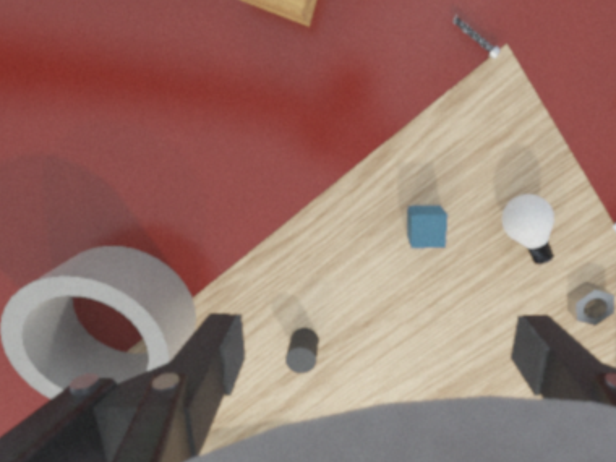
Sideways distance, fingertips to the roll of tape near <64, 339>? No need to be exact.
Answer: left by 206 mm
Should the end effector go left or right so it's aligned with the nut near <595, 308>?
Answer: right
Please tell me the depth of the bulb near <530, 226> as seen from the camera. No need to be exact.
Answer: 242 mm
